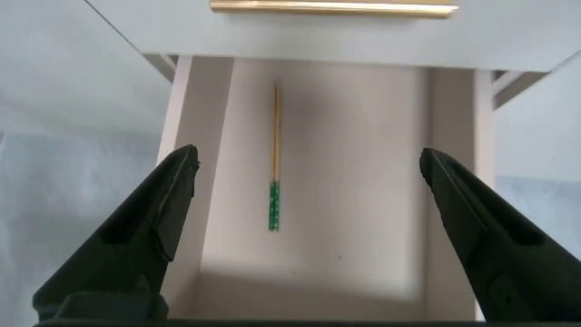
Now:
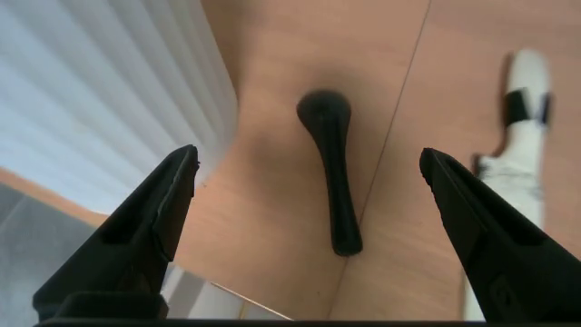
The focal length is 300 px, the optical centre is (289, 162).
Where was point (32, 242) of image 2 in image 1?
[27, 207]
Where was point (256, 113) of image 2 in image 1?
out of view
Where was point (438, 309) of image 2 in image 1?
out of view
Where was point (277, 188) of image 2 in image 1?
out of view
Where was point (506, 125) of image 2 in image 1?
out of view
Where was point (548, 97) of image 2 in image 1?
out of view
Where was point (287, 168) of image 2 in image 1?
out of view
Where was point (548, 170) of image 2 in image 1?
out of view
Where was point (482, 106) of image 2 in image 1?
out of view
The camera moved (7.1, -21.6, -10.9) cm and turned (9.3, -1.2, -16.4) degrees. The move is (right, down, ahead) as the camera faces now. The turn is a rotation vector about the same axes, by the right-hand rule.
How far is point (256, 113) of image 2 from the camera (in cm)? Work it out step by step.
In image 1: out of view, so can't triangulate
Estimated depth ≈ 26.1 cm
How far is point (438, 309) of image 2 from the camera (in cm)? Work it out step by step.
In image 1: out of view, so can't triangulate
Estimated depth ≈ 19.8 cm
